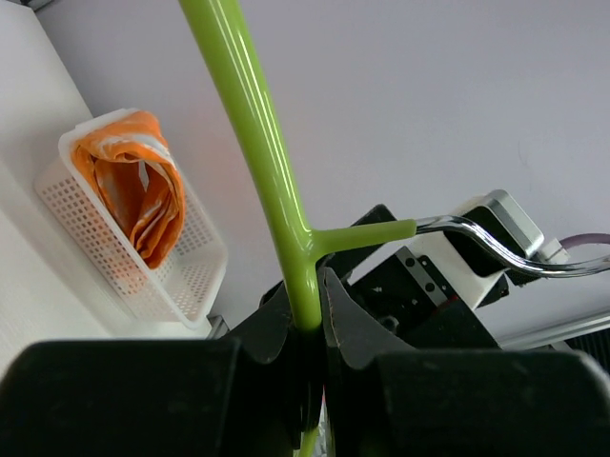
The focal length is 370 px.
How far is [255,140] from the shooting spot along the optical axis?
0.227 ft

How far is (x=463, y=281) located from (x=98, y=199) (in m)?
0.465

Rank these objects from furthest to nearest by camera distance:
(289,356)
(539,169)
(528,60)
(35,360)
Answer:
1. (539,169)
2. (528,60)
3. (289,356)
4. (35,360)

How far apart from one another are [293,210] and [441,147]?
0.708 m

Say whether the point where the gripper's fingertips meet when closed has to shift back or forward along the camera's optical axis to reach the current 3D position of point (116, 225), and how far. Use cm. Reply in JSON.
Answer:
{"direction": "forward", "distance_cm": 36.1}

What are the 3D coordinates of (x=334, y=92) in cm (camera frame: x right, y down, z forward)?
(4.6, -25.9, 70.5)

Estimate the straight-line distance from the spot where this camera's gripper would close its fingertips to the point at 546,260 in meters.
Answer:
0.162

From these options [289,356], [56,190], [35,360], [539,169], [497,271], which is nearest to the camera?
[35,360]

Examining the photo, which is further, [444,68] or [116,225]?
[444,68]

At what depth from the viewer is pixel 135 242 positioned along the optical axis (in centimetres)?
55.0

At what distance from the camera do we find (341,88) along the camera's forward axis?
701mm

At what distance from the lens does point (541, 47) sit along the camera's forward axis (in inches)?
25.61

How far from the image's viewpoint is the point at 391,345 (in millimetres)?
75

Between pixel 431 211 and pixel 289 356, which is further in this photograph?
pixel 431 211

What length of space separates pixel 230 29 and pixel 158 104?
2.527 ft

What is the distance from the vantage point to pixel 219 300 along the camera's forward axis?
34.60 inches

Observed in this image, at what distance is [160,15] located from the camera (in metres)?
0.686

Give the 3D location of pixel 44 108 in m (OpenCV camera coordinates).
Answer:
(-0.431, -0.196, 0.597)

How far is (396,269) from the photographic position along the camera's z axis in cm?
23.9

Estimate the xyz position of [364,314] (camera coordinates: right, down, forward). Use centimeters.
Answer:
(1.4, 2.2, 9.6)

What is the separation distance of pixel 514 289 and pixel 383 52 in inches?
22.25

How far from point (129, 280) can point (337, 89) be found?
495 millimetres

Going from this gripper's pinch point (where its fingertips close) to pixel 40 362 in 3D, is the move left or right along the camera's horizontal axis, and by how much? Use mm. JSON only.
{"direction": "left", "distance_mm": 26}

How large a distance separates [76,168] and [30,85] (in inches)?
9.61

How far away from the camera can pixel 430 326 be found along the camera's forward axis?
0.736ft

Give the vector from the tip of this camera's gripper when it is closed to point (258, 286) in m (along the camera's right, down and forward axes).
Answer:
(-0.119, 0.112, 0.709)

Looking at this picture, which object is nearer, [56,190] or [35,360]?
[35,360]
